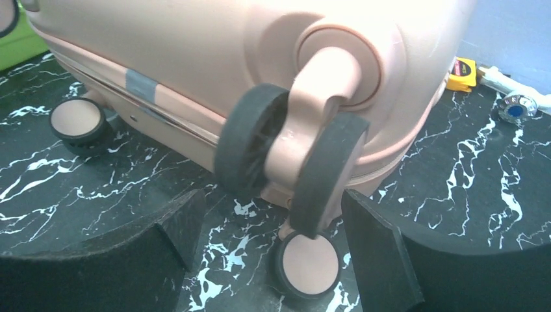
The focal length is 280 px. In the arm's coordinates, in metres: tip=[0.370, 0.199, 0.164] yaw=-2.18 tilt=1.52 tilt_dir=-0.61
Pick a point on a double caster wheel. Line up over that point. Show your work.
Double caster wheel: at (81, 127)
Where the gripper would land: (272, 194)
Error right in the picture ~ -0.206 m
Error up in the picture ~ 0.138 m
Picture right, in the arm's axes = (cos(yaw), sin(yaw)) = (cos(-2.18), sin(-2.18)) = (-0.572, -0.820)
Picture up, in the arm's axes = (-sin(yaw), cos(yaw)) = (0.820, -0.572)
Move = error right * picture right + error up * picture up = -0.206 * (-0.572, -0.820) + 0.138 * (0.820, -0.572) = (0.231, 0.090) m
Goal = tip + move = (0.370, 0.199) + (0.231, 0.090) = (0.601, 0.289) m
Distance to move = sqrt(0.231**2 + 0.090**2) = 0.248 m
Lined up before the move (within 0.02 m)? 0.248 >= 0.02, so no
